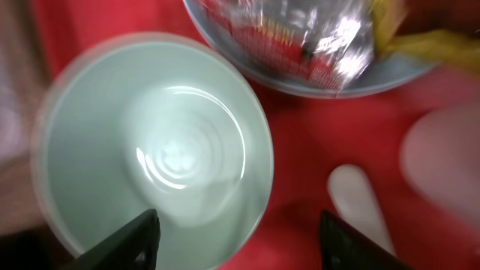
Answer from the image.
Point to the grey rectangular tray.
This photo doesn't show any grey rectangular tray.
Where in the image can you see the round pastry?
I don't see a round pastry.
Determine how far the end effector tips are from the mint bowl seen at x=157, y=150. Reply in plain English.
The mint bowl seen at x=157, y=150 is 9.1 centimetres away.
Any white spoon in view? (Y/N)
Y
